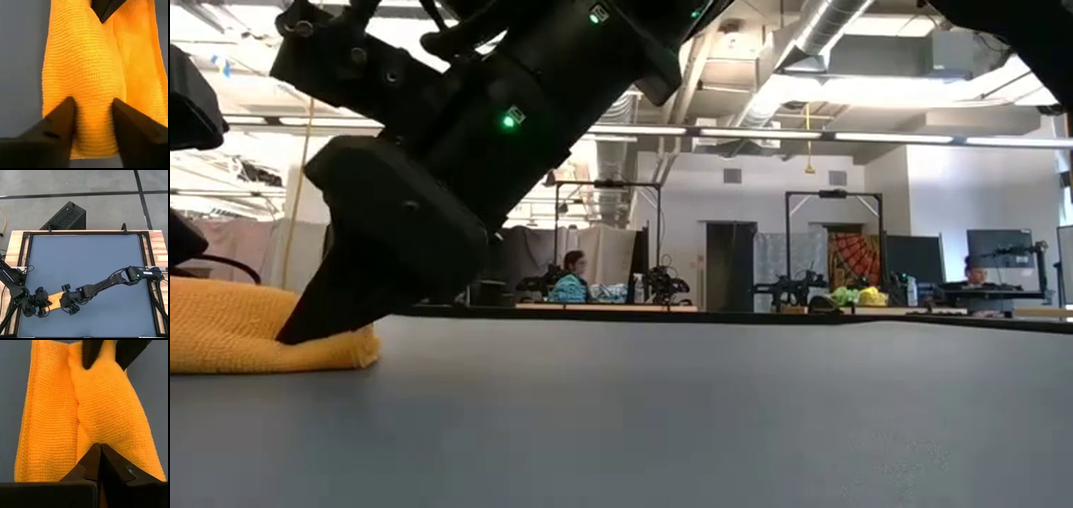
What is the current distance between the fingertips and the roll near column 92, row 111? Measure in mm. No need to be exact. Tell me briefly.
approx 17 millimeters
